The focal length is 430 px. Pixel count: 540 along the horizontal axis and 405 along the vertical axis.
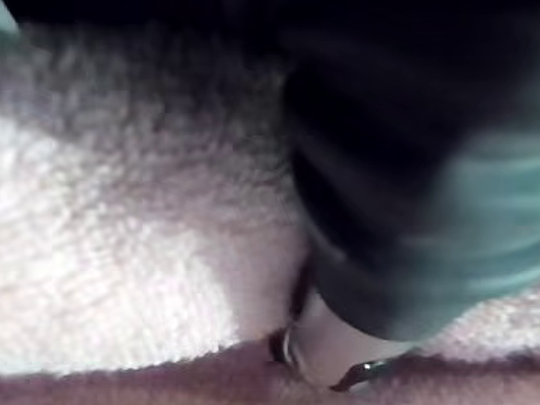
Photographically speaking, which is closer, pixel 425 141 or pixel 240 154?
pixel 425 141

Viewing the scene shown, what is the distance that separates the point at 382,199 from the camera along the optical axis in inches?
2.44

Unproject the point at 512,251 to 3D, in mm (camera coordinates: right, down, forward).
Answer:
(39, 8, 71)

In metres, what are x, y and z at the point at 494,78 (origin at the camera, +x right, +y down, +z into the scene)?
(0.025, -0.014, 0.053)

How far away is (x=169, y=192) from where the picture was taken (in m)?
0.09

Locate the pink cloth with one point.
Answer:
(37, 264)

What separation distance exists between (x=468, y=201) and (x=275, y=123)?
0.135 feet

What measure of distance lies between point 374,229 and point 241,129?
0.04 metres

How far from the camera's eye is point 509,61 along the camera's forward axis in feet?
0.17

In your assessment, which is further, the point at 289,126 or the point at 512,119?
the point at 289,126

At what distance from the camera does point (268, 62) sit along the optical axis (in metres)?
0.09

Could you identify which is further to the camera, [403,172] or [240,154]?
[240,154]

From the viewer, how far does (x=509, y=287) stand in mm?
75

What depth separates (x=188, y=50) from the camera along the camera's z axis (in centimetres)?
8.5

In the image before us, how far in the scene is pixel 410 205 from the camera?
0.06 m

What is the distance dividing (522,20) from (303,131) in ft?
0.11

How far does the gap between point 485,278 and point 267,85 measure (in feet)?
0.17

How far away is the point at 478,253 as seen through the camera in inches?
2.72
